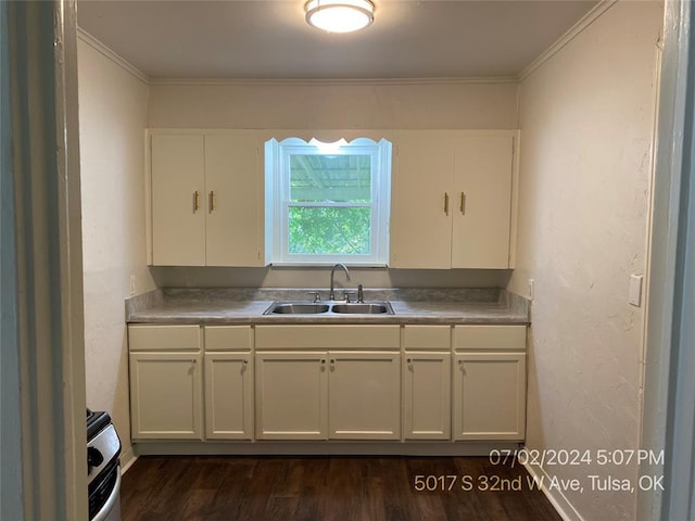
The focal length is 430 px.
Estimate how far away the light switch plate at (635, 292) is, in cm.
158.9
